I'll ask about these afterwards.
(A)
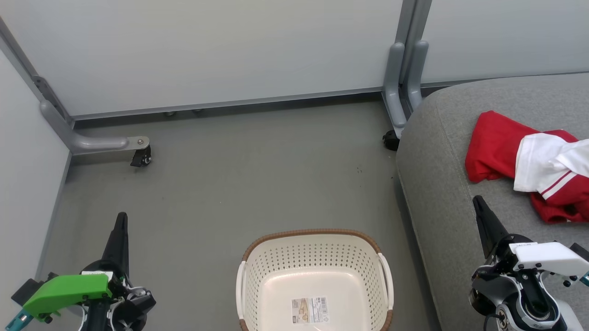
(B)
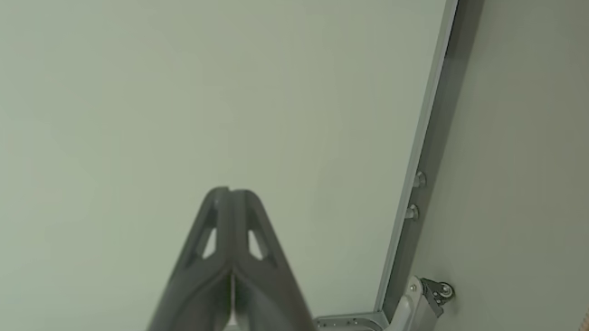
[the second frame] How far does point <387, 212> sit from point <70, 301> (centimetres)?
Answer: ~74.0 cm
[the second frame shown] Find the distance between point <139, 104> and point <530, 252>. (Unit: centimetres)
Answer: 67.8 cm
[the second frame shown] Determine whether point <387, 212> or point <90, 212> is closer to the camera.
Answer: point <90, 212>
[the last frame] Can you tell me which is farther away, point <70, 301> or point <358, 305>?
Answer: My answer is point <358, 305>.
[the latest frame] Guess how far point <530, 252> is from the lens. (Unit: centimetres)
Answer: Roughly 75.2 cm.
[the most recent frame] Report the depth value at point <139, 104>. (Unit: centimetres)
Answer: About 75.4 cm.
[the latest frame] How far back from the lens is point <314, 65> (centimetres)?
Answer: 79.1 cm from the camera.
